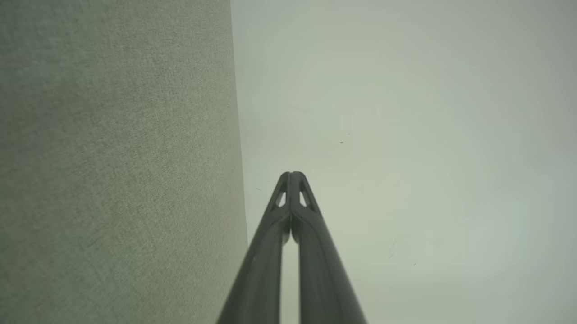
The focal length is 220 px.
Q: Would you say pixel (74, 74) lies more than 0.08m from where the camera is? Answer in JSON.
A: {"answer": true}
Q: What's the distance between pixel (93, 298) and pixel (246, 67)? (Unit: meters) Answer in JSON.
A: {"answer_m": 0.492}
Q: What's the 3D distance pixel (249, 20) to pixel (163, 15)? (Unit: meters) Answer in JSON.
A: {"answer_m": 0.374}
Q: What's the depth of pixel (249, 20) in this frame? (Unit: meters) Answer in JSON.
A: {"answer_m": 0.471}
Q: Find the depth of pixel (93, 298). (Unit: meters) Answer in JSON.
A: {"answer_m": 0.124}
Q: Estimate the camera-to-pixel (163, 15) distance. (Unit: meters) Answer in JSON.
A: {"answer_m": 0.152}
